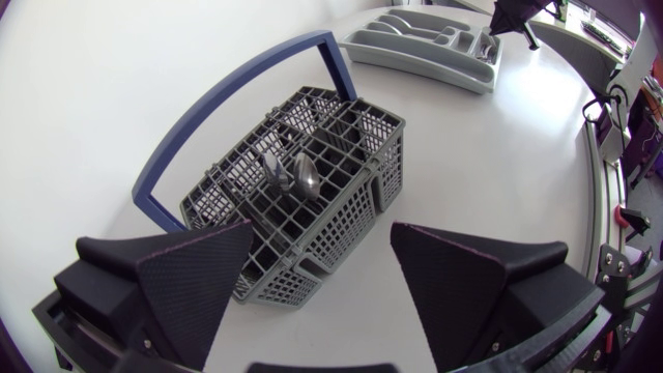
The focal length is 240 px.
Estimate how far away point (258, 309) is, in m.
0.253
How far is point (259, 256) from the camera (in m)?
0.178
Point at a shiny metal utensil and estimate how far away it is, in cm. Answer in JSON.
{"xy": [307, 177], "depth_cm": 18.4}
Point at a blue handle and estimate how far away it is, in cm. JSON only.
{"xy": [318, 37], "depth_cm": 18.1}
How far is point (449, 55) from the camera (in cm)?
40.0
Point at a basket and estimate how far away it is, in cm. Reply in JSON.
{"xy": [325, 124], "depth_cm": 23.7}
